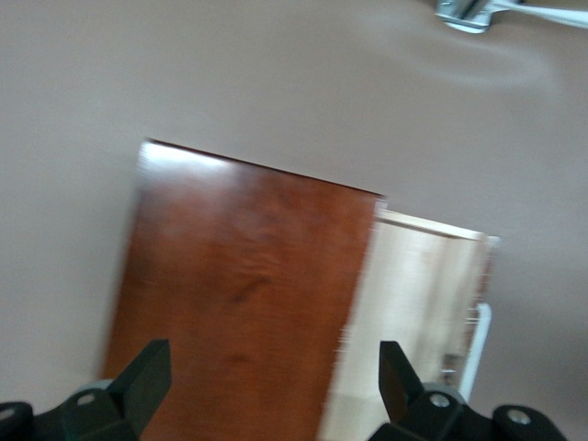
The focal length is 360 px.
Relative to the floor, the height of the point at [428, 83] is 0.0 cm.
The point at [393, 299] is 10.4 cm above the floor.
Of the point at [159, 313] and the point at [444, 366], the point at [444, 366] is lower.
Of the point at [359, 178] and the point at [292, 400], the point at [359, 178] is lower.
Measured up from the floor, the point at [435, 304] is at 12.2 cm.
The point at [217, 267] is 21.0 cm above the floor.
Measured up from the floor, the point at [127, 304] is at 20.8 cm.
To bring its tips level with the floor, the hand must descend 42.0 cm.
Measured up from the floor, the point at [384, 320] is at 10.2 cm.
